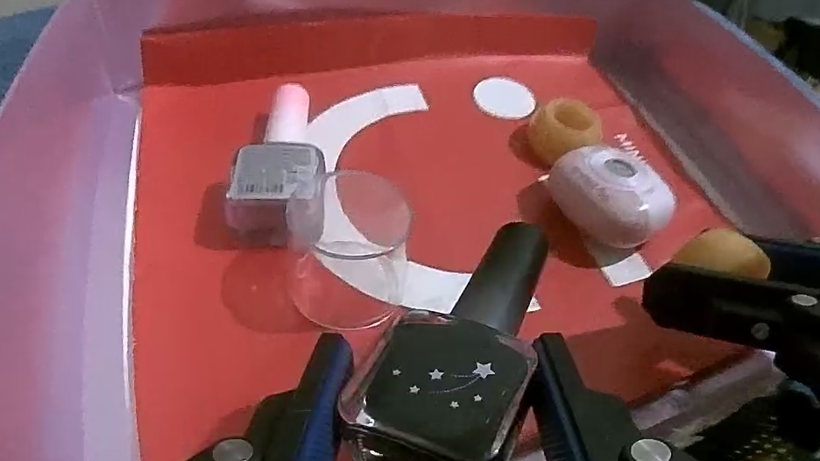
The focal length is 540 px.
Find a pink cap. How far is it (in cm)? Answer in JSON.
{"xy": [289, 116], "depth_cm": 21.4}
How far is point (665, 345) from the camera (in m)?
0.18
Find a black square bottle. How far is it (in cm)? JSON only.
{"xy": [434, 404], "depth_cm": 9.8}
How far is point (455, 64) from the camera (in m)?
0.29
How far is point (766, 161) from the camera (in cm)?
24.3
